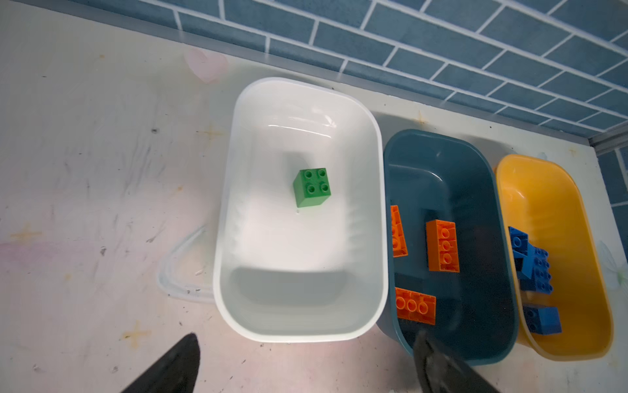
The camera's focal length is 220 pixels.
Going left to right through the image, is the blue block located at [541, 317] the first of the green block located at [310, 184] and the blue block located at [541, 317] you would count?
No.

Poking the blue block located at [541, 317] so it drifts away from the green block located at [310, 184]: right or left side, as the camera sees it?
Left.

